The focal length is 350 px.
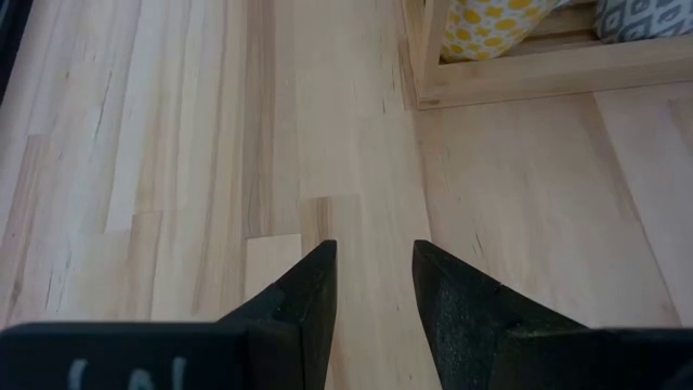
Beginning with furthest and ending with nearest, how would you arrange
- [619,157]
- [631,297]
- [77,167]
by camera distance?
[77,167]
[619,157]
[631,297]

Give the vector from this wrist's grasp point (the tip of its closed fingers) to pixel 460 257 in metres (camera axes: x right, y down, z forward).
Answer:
(0.066, 0.021, 0.130)

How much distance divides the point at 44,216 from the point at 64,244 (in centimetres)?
3.5

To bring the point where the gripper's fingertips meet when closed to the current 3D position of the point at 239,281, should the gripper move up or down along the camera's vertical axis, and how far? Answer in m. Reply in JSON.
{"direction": "down", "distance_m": 0.040}

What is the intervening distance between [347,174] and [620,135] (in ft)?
0.668

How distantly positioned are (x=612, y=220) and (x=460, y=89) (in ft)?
0.451

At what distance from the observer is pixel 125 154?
0.302 metres

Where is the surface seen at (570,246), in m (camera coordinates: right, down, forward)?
(0.148, 0.032, 0.233)

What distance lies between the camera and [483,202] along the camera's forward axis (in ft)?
0.823

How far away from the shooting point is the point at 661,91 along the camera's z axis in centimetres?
26.2

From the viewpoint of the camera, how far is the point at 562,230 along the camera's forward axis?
23.8 centimetres

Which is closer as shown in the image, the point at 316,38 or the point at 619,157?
the point at 619,157

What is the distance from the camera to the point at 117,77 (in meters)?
0.334

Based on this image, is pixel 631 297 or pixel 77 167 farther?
pixel 77 167

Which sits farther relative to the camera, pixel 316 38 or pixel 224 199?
pixel 316 38

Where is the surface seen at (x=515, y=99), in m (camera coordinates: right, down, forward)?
(0.130, -0.077, 0.271)

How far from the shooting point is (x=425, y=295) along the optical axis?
0.097m

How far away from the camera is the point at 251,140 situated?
0.958 feet

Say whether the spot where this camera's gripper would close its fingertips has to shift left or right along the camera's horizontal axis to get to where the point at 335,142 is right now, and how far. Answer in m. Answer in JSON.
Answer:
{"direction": "left", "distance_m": 0.021}

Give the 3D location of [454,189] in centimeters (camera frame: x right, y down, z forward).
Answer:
(7.7, -0.7, 25.7)

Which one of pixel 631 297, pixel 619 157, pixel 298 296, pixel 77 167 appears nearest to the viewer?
pixel 298 296

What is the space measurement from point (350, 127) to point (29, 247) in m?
0.278

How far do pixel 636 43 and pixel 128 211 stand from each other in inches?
15.87

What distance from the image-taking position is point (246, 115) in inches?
11.86

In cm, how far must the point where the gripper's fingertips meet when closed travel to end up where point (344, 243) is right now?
14.5

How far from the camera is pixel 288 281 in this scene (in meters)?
0.077

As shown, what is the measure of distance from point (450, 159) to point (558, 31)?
0.148 m
